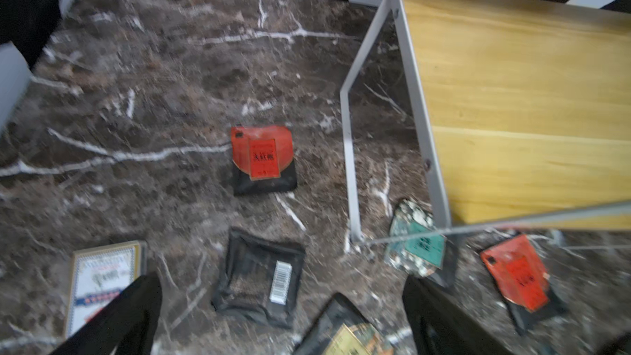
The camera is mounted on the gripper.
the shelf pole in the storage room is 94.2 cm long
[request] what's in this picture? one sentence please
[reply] several small flat packets lie scattered on a dark marbled surface with pale veins, next to a wooden-looking panel with a grey metal frame, and dark gripper fingers show at the bottom edge.
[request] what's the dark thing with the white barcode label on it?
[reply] a small flat packet, maybe a tea bag
[request] How far do the fingertips need to slide left or right to match up with the barcoded tea bag at <263, 279>?
[reply] Left by 3.0 cm
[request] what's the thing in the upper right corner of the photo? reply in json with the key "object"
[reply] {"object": "a yellowish wooden-looking panel with a grey metal frame"}
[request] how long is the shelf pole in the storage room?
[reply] 94.2 cm
